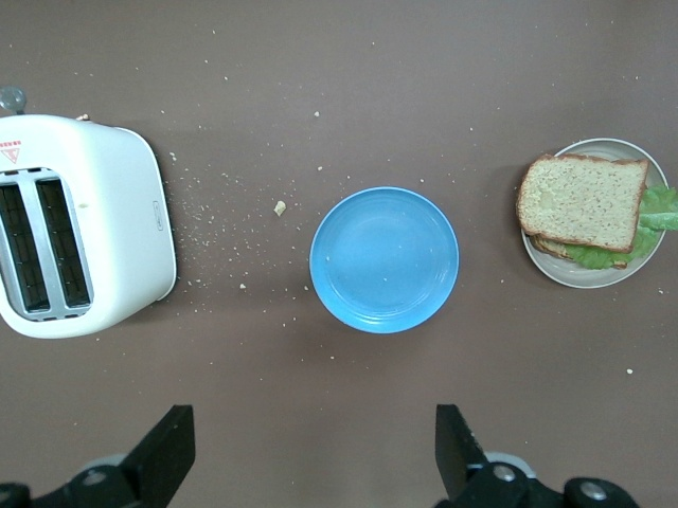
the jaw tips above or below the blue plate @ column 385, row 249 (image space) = below
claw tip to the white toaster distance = 0.338 m
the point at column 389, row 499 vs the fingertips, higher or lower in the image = lower
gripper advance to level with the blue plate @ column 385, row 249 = 0.399 m
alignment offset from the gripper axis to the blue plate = right 0.067 m, up 0.040 m
